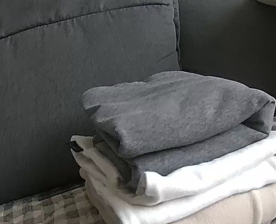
Prompt: Let me know the depth of the point at (109, 53). Use millimetres.
Response: 473

Prompt: Now determine: the point at (187, 89) or the point at (7, 172), which is farther from the camera?
Response: point at (7, 172)

Prompt: In terms of distance from the camera, by what margin does the point at (40, 200) exceed the point at (263, 147) in millimetres?
Response: 166

Prompt: How far is the point at (212, 34) from where the picture was taken in millimetres?
Response: 555

